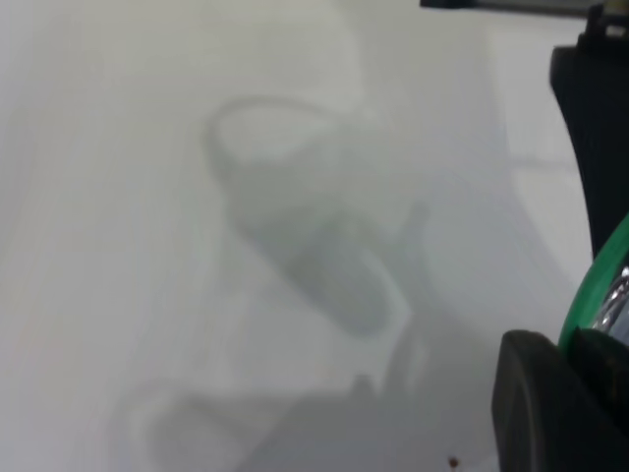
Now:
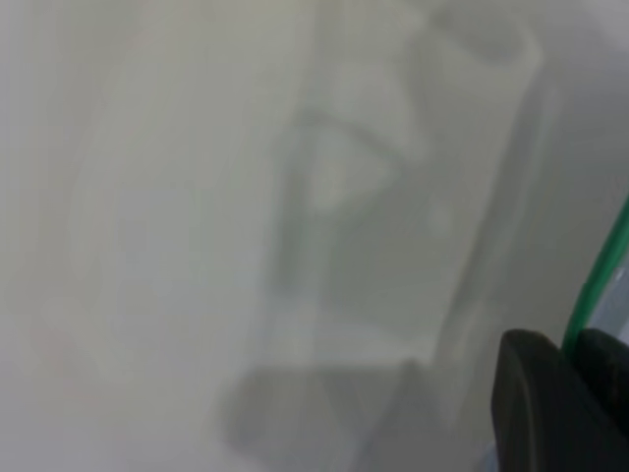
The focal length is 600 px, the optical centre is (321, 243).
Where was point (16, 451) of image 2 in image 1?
out of view
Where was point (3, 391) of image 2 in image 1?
out of view
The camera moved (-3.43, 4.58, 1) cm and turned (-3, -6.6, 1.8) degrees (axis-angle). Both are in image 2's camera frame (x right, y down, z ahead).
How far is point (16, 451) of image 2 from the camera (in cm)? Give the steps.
Same point in image 1: out of view, so can't triangulate
Depth ≈ 20.5 cm
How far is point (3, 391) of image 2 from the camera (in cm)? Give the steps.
Same point in image 1: out of view, so can't triangulate
Depth ≈ 21.0 cm
